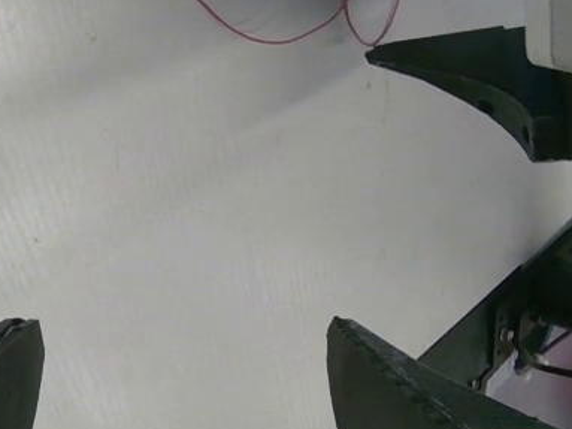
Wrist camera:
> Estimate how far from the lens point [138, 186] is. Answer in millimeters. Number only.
286
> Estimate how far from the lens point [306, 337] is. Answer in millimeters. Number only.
409
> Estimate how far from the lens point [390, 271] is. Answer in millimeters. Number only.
465
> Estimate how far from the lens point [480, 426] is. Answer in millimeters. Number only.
85
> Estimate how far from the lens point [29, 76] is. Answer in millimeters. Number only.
236
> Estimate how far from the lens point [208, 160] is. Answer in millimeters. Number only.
313
